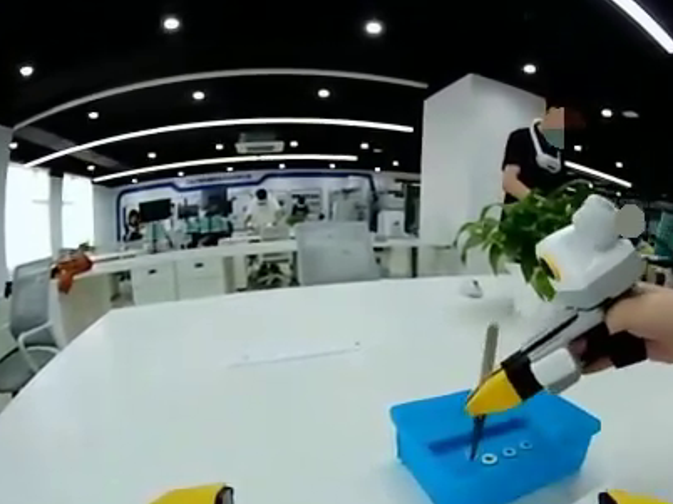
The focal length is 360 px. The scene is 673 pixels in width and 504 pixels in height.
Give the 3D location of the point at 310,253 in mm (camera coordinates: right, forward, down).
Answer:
(-132, 1797, 7)

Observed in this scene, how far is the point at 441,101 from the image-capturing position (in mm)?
3387

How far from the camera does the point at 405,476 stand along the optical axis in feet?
0.867

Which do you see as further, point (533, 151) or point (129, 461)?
point (533, 151)

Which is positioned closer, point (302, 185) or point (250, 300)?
point (250, 300)

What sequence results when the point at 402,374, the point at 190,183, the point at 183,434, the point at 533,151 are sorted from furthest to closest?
the point at 190,183
the point at 533,151
the point at 402,374
the point at 183,434

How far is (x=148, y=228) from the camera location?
4.693 metres

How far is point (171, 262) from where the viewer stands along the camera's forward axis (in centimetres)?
244.1

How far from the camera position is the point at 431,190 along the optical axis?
3.524m

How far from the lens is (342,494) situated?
0.247 meters

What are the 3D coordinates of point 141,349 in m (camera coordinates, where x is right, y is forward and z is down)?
(-0.408, 0.625, 0.169)

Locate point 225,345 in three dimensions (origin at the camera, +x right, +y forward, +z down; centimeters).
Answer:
(-21.7, 63.4, 16.6)

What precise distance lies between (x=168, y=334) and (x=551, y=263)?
748mm

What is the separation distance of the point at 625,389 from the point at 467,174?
2821 millimetres

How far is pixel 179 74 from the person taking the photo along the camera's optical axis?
326.8 cm

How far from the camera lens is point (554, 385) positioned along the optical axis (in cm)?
20.7

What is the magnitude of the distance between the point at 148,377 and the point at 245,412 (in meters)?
0.225

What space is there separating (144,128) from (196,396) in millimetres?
5050

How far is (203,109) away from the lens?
433.5 centimetres

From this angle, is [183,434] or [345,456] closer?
[345,456]

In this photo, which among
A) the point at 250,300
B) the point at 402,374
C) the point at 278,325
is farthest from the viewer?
the point at 250,300

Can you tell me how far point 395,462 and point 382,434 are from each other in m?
0.052

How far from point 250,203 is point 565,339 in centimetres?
531.7
